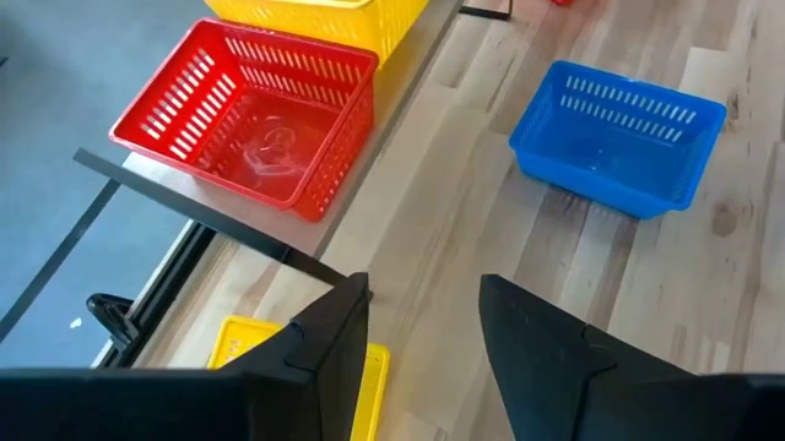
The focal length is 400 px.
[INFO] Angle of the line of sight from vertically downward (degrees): 26°
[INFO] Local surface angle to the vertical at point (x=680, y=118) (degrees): 8°
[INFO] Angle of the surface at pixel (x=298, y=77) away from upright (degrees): 12°
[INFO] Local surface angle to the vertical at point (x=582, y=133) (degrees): 88°
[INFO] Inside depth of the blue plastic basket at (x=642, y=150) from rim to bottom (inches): 2.2 in
